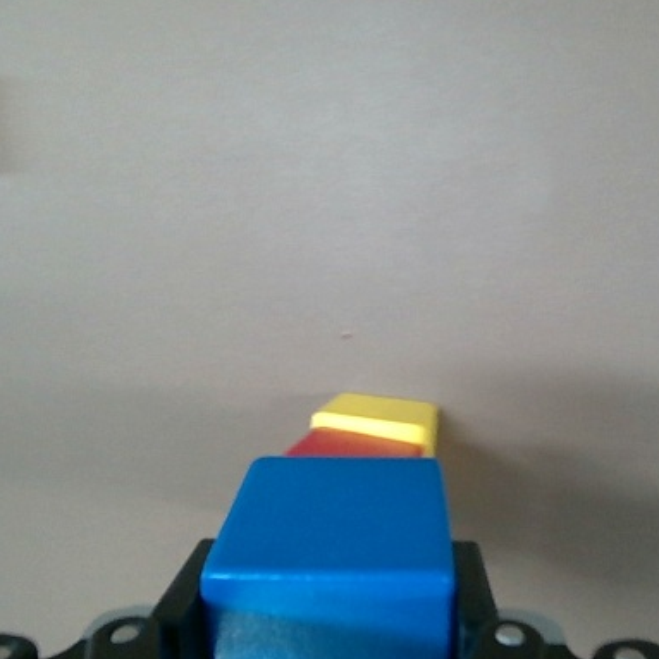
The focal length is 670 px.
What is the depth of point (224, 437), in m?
0.354
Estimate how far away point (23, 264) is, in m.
0.364
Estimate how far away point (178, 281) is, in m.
0.349
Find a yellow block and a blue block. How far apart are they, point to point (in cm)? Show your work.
Yellow block: pixel (406, 420), depth ~ 29.5 cm
Blue block: pixel (331, 565), depth ~ 12.8 cm
Gap across the image ~ 2.1 cm
Depth gap = 29.5 - 12.8 = 16.7 cm
Straight-line distance = sqrt(gap across the image**2 + depth gap**2) = sqrt(2.1**2 + 16.7**2) = 16.8 cm
